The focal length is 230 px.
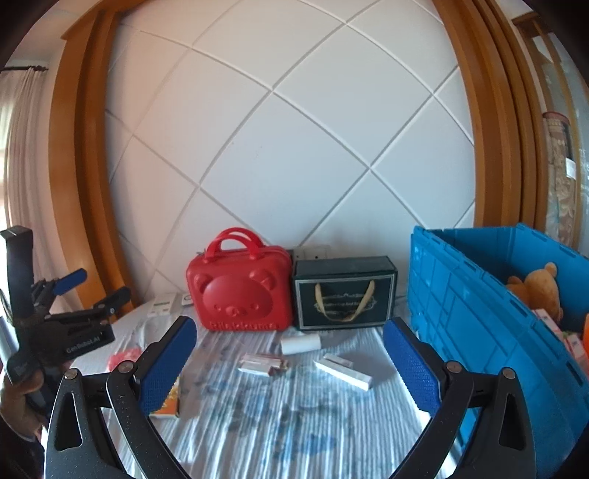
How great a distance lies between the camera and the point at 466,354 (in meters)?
0.22

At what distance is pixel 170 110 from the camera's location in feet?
2.11

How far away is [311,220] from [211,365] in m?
0.54

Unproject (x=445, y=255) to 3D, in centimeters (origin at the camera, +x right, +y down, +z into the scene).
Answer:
(26.2, 0.9, 31.8)

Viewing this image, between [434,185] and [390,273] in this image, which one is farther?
[434,185]

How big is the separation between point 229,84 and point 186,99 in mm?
168

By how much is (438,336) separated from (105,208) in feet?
3.67

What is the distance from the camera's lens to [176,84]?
23.81 inches

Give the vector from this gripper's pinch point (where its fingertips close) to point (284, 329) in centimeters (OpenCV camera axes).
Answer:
(-1.7, 19.5, 50.8)

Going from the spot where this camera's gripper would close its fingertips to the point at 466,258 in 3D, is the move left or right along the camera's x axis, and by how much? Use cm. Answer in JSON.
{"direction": "right", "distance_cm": 26.3}

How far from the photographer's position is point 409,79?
0.55 metres

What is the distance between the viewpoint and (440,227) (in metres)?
0.72

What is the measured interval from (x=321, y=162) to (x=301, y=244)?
0.944 ft

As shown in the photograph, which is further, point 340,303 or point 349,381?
point 340,303

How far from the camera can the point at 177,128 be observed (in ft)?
2.19

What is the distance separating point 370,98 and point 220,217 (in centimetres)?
66.7

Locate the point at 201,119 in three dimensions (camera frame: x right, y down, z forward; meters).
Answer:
(-0.310, -0.460, 0.656)

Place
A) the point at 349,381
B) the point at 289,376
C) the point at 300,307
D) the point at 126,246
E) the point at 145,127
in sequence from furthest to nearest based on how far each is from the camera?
1. the point at 126,246
2. the point at 145,127
3. the point at 300,307
4. the point at 289,376
5. the point at 349,381

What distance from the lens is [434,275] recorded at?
0.35 metres

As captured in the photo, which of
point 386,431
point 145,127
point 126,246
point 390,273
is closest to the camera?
point 386,431

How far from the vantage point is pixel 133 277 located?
89.0cm

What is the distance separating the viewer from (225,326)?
616 millimetres

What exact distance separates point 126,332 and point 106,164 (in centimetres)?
68.2

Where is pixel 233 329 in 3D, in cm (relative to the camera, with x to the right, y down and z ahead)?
(-16.2, 22.8, 62.1)

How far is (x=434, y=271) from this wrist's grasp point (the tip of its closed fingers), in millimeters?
338

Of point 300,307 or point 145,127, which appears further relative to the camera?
point 145,127

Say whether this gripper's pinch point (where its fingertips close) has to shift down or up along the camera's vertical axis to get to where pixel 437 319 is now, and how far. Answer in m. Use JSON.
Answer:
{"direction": "down", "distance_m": 0.086}
